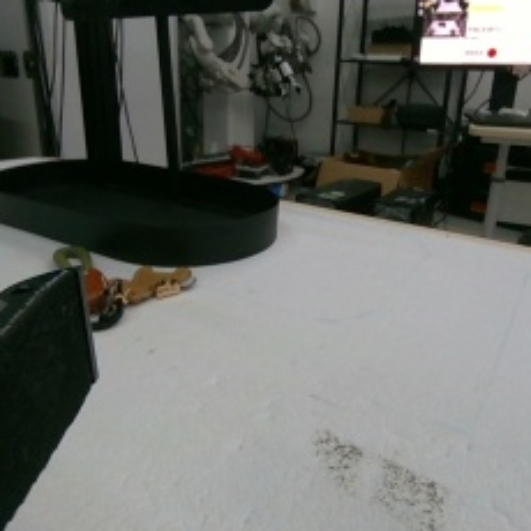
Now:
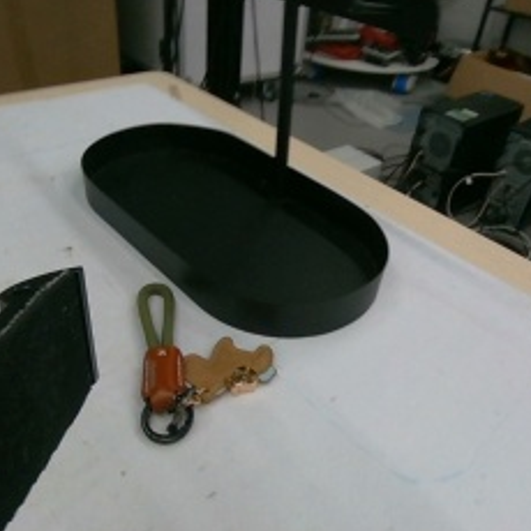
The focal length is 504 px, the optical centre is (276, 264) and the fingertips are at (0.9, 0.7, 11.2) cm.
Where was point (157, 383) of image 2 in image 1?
[87, 291]
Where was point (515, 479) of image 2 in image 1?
[420, 308]
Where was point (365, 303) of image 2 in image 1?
[267, 239]
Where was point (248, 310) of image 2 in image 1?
[162, 250]
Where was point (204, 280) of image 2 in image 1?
[118, 235]
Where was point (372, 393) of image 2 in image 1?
[286, 284]
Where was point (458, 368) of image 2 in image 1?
[356, 264]
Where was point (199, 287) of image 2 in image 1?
[114, 237]
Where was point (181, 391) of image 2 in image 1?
[106, 288]
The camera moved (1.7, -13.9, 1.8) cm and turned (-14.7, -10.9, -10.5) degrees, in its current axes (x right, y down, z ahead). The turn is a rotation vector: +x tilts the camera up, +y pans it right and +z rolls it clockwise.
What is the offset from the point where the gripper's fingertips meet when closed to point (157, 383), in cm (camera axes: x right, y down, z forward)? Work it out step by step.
Match in image 1: (87, 291)
Lens distortion: small
Without the rotation = (87, 291) rotated by (14.7, 10.9, 10.5) degrees = (197, 137)
Shift in y = 137 - 383 = -246 px
Pixels from centre = 137 - 264 = -127 px
Depth = (focal length × move down - pixels from centre × move ahead) / shift = (504 × (-13.9) - (-127) × 1.8) / (-246) = (-7005.6 - (-228.6)) / (-246) = -6777 / (-246) = 27.5 cm
Right of the camera = (x - centre x) × depth / focal length = (157 - 276) × 27.5 / 504 = -6.5 cm
Down from the camera = (y - centre y) × depth / focal length = (383 - 264) × 27.5 / 504 = 6.5 cm
Offset = (right, down, depth) - fingertips = (-6.5, 6.5, 27.5) - (0.9, 0.7, 11.2) = (-7.4, 5.8, 16.3) cm
Is that point where the fingertips would close? no
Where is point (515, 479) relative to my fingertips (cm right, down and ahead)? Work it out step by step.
Match in image 1: (420, 308)
Lens distortion: small
Without the rotation = (420, 308) rotated by (14.7, 10.9, 10.5) degrees = (533, 214)
Shift in y = 214 - 479 = -265 px
Pixels from centre = 214 - 264 = -50 px
Depth = (focal length × move down - pixels from centre × move ahead) / shift = (504 × (-13.9) - (-50) × 1.8) / (-265) = (-7005.6 - (-90)) / (-265) = -6915.6 / (-265) = 26.1 cm
Right of the camera = (x - centre x) × depth / focal length = (515 - 276) × 26.1 / 504 = 12.4 cm
Down from the camera = (y - centre y) × depth / focal length = (479 - 264) × 26.1 / 504 = 11.1 cm
Offset = (right, down, depth) - fingertips = (12.4, 11.1, 26.1) - (0.9, 0.7, 11.2) = (11.5, 10.4, 14.9) cm
Is that point where the fingertips would close? no
